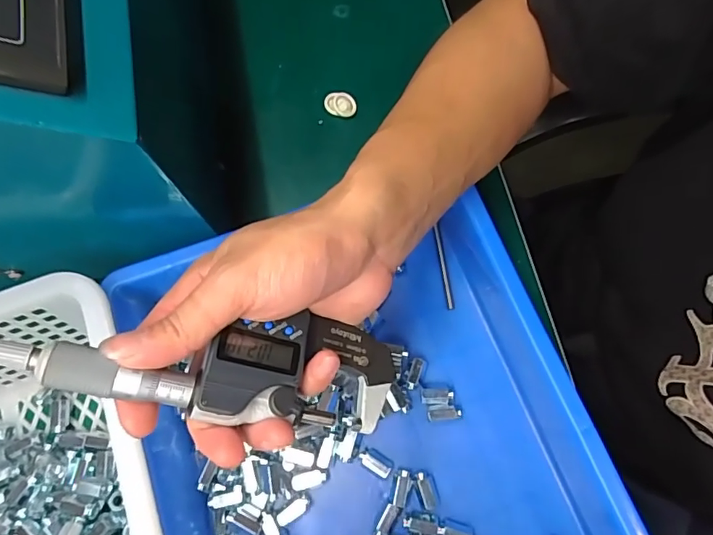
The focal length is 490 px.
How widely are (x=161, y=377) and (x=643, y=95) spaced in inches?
11.64

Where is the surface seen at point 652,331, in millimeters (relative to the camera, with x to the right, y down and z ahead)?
(218, 47, 359)

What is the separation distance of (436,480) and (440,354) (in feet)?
0.266

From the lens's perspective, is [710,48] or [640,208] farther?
[640,208]

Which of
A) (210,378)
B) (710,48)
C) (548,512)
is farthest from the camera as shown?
(548,512)

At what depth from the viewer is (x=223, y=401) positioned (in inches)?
7.71

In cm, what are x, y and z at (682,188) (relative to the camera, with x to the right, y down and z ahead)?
(19.4, -4.7, 29.0)

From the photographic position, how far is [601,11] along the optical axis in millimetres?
261

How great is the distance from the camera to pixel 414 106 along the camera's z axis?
264 millimetres

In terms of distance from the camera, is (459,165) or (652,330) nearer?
(459,165)

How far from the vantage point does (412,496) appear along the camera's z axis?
0.313 m

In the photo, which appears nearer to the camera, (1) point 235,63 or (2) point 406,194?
(2) point 406,194

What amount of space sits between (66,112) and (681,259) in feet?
1.144

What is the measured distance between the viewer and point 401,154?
0.796 ft

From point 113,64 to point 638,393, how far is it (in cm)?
42.3

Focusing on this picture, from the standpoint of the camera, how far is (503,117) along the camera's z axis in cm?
27.7

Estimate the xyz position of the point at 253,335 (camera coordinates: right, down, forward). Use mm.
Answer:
(-45, 30, 214)

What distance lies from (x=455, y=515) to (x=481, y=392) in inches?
3.10

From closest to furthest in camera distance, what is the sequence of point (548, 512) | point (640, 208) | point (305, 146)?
point (548, 512)
point (640, 208)
point (305, 146)

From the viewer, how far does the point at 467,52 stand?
285mm

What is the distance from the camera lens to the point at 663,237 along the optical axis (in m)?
0.325

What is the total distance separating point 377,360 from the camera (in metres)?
0.244

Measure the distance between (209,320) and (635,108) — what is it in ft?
0.888
